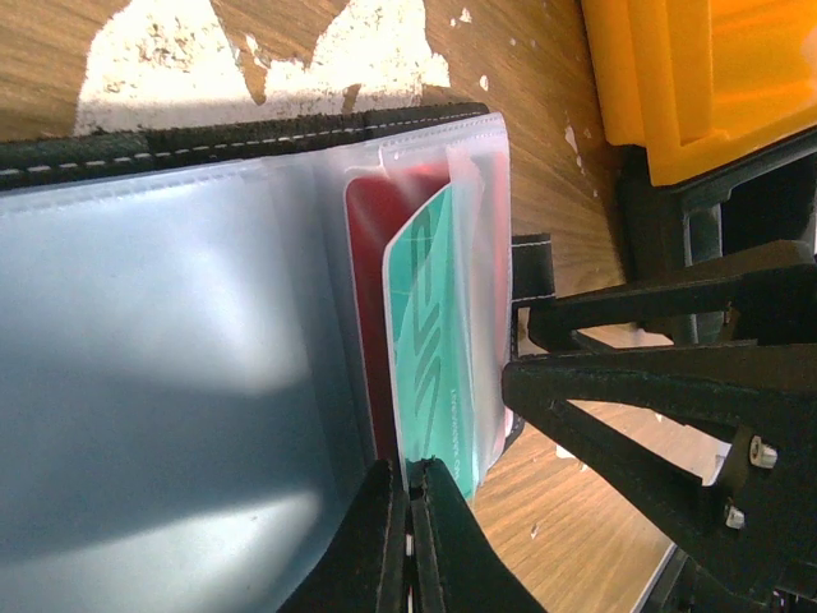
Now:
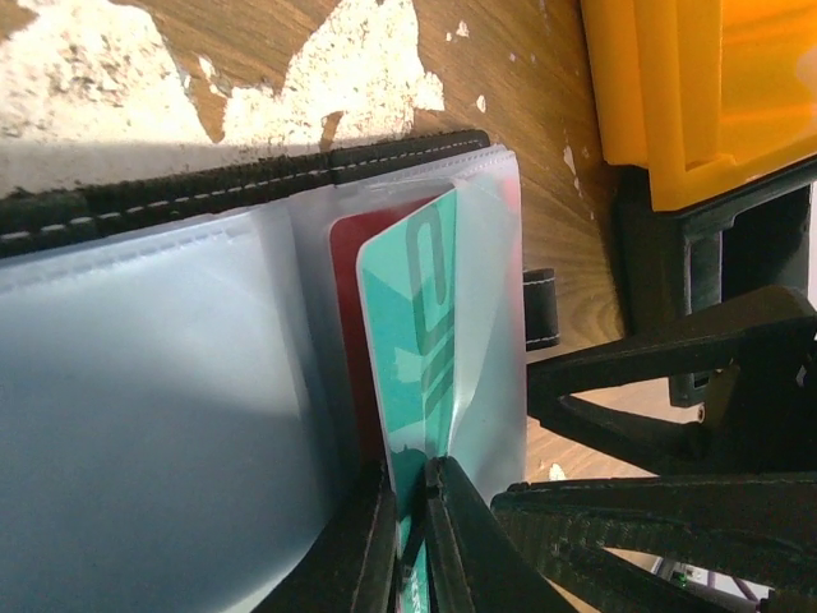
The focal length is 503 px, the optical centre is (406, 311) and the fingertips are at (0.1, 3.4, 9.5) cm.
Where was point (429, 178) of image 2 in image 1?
[434, 139]
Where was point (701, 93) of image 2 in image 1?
[692, 74]
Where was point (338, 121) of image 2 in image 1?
[357, 92]
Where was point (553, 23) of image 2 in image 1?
[552, 12]
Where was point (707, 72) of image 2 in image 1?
[696, 54]
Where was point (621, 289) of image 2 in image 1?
[626, 265]
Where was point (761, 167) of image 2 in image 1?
[755, 141]
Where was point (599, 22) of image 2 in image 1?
[596, 11]
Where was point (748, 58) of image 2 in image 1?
[738, 43]
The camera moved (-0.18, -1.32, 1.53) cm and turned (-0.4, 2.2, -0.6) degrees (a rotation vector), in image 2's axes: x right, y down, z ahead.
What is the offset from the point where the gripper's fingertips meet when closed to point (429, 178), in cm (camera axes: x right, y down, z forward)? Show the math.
Match in image 1: (434, 139)
Lens distortion: small
Without the rotation = (434, 139) rotated by (0.4, -2.2, 0.6) degrees = (417, 136)
Disparity in y = 136 − 178 = -42 px
Pixels from centre = 136 − 311 = -175 px
Depth = (focal length × move down − pixels from centre × move ahead) ÷ disparity = (503 × (-1.32) − (-175) × 1.53) ÷ (-42) = (-663.96 − (-267.75)) ÷ (-42) = -396.21 ÷ (-42) = 9.4 cm
Right of the camera = (x − centre x) × depth ÷ focal length = (429 − 406) × 9.4 ÷ 503 = 0.4 cm
Down from the camera = (y − centre y) × depth ÷ focal length = (178 − 311) × 9.4 ÷ 503 = -2.5 cm
From the fingertips = (right, down, depth) − fingertips = (0.4, -2.5, 9.4) − (0.1, 3.4, 9.5) = (0.3, -5.9, -0.1) cm
Is that point where the fingertips would close? no
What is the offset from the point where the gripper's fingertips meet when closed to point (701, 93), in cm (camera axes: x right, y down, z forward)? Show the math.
Match in image 1: (692, 74)
Lens distortion: small
Without the rotation = (692, 74) rotated by (0.4, -2.2, 0.6) degrees = (670, 78)
Disparity in x = 670 − 701 = -31 px
Pixels from centre = 670 − 406 = 264 px
Depth = (focal length × move right − pixels from centre × move ahead) ÷ disparity = (503 × (-0.18) − 264 × 1.53) ÷ (-31) = (-90.54 − 403.92) ÷ (-31) = -494.46 ÷ (-31) = 16.0 cm
Right of the camera ≈ 9.6 cm
Down from the camera ≈ -7.0 cm
From the fingertips = (right, down, depth) − fingertips = (9.6, -7.0, 16.0) − (0.1, 3.4, 9.5) = (9.5, -10.4, 6.5) cm
Is that point where the fingertips would close? no
